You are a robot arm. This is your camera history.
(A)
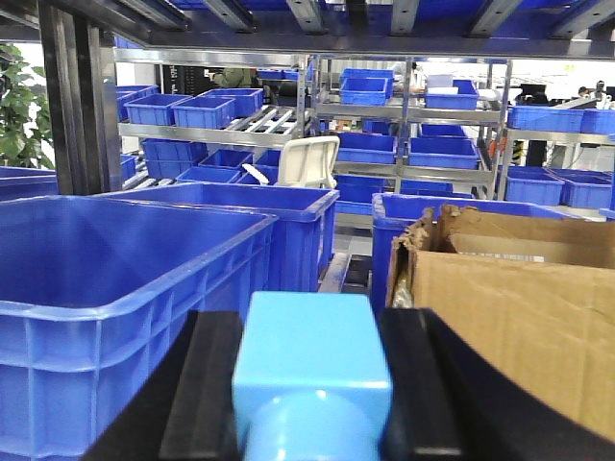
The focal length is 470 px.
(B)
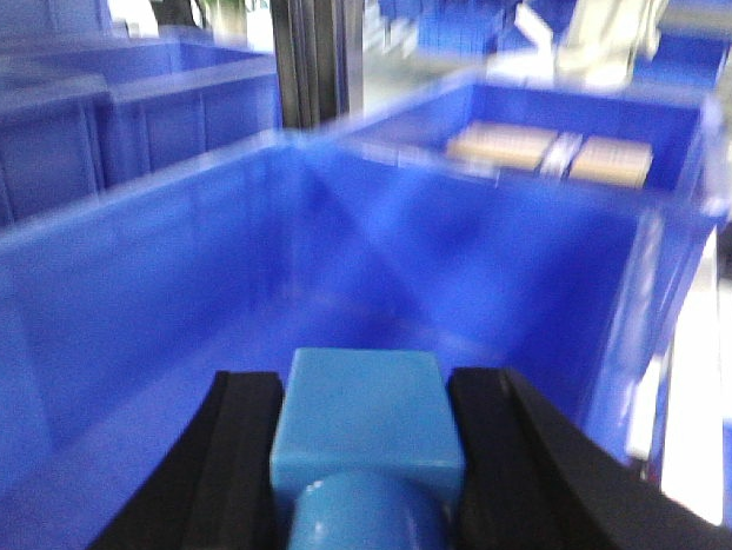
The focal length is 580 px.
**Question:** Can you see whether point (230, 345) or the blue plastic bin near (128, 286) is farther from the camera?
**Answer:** point (230, 345)

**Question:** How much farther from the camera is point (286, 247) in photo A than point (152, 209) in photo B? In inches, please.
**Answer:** 10.7 in

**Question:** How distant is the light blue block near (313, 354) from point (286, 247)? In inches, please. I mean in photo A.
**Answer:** 22.9 in

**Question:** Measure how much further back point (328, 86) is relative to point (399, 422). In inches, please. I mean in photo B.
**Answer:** 27.5 in

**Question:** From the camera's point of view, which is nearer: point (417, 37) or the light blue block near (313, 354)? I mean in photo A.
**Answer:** the light blue block near (313, 354)

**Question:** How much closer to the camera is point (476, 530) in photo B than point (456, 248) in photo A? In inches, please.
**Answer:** 19.6 in

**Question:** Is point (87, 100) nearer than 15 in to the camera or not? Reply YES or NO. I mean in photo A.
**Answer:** NO

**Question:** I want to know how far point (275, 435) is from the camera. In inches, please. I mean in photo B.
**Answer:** 3.7 in

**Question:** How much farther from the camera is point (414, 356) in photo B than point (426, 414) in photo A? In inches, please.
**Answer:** 1.3 in

